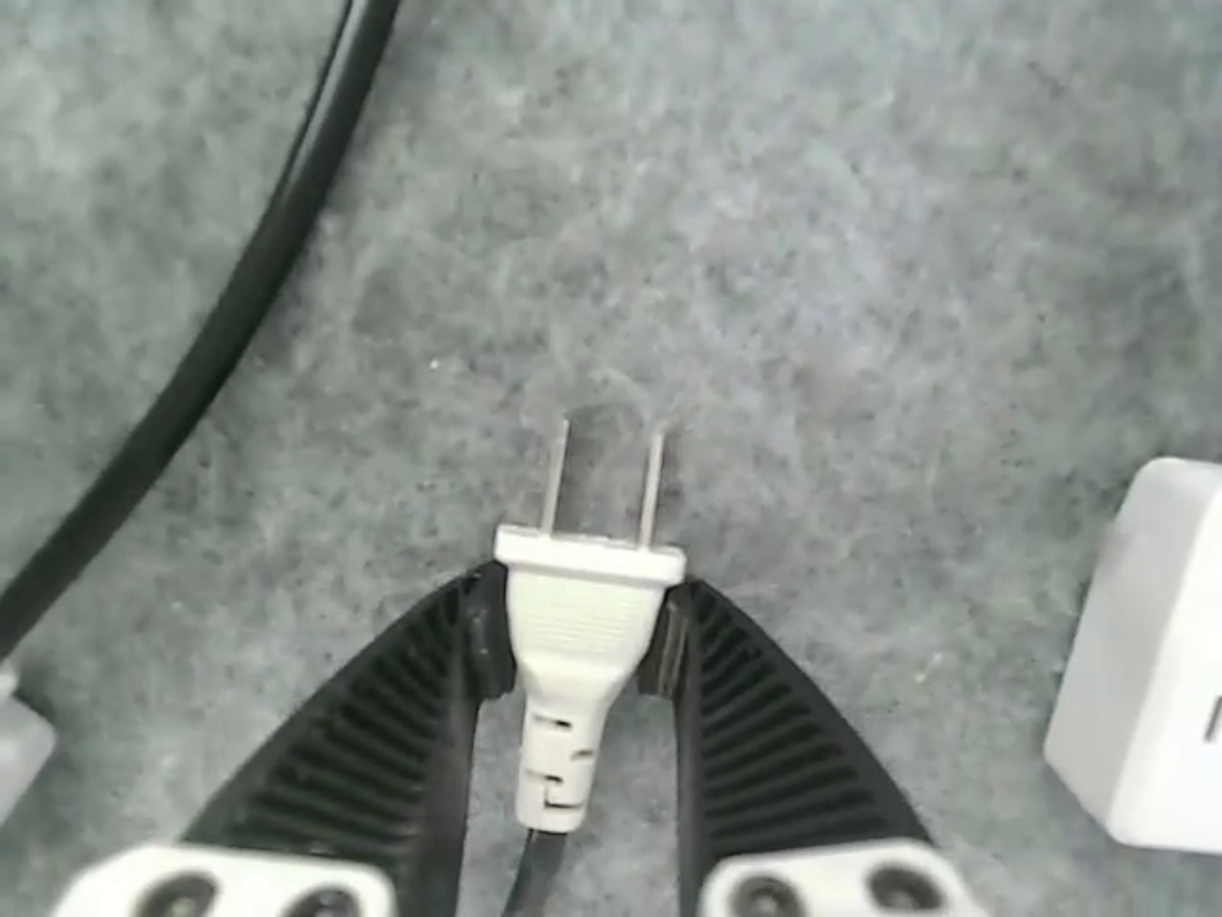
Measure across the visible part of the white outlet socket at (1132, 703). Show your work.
Physical size ~ 4.6 cm
Edge pixels: (1132, 484), (1132, 845)
Size in the image = 845 - 484 = 361 px
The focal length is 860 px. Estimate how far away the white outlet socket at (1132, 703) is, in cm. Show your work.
Depth = focal length * physical size / size in the image = 860 * 4.6 / 361 = 11.0 cm
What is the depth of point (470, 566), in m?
0.111
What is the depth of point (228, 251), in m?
0.099
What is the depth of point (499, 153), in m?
0.097
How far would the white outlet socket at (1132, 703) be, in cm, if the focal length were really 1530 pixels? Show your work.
Depth = focal length * physical size / size in the image = 1530 * 4.6 / 361 = 19.5 cm
